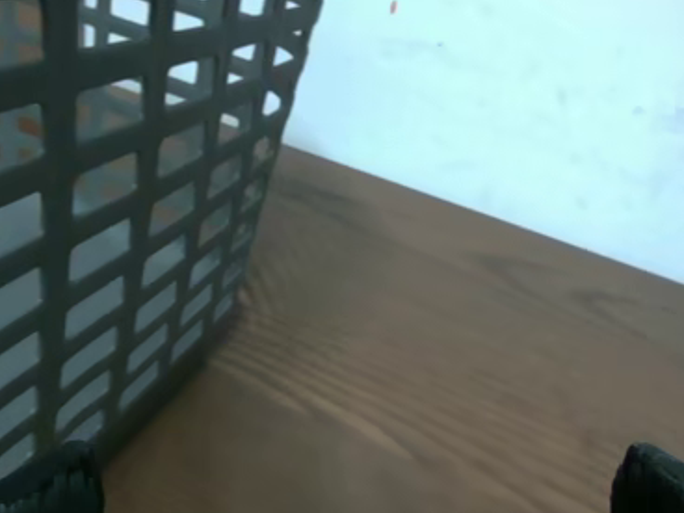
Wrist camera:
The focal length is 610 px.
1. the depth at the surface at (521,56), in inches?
The surface at (521,56) sits about 21.5 inches away.
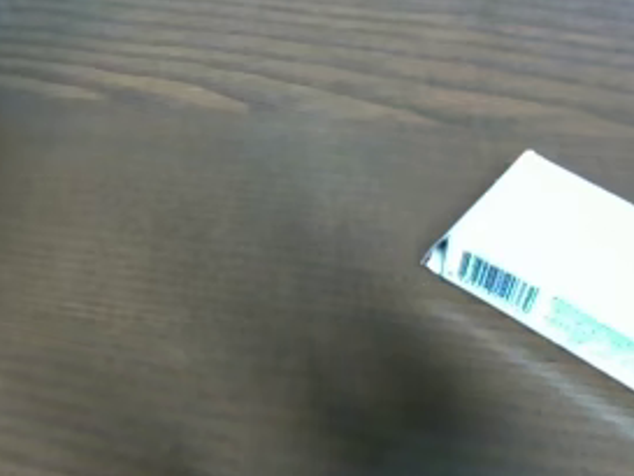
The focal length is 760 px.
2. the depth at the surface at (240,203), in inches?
The surface at (240,203) sits about 10.7 inches away.
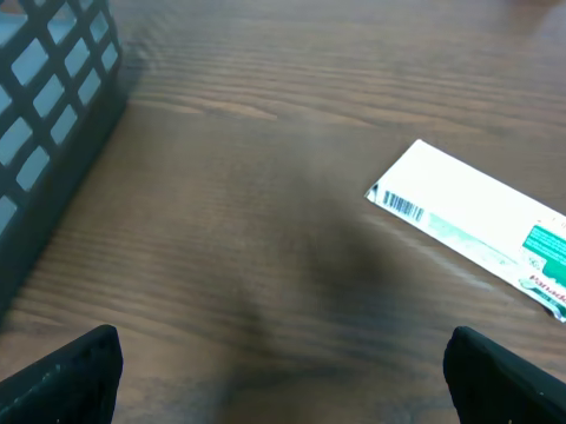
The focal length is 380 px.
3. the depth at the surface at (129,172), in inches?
The surface at (129,172) sits about 11.0 inches away.
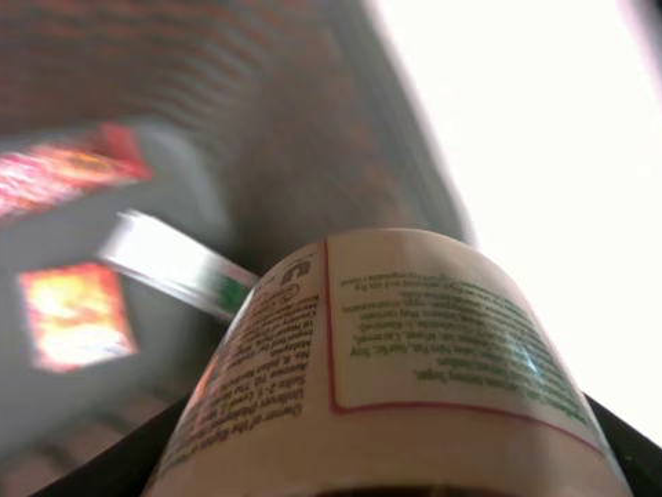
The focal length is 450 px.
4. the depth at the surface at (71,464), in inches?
The surface at (71,464) sits about 12.4 inches away.
